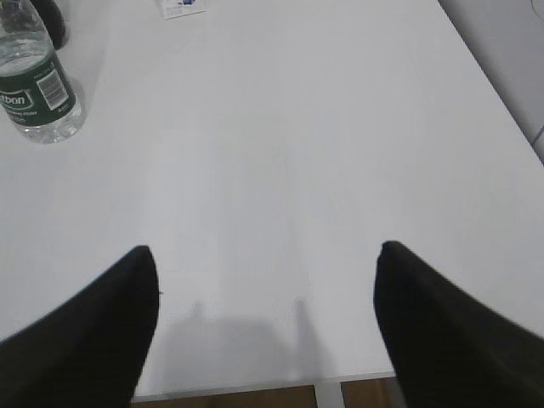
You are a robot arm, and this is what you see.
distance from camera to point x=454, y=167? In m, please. 0.352 meters
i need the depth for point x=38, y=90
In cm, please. 32.9 centimeters
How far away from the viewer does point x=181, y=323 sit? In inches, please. 10.9 inches
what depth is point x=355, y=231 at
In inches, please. 12.5 inches
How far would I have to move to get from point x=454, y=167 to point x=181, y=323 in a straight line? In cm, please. 24.9 centimeters
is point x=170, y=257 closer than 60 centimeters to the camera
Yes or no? Yes
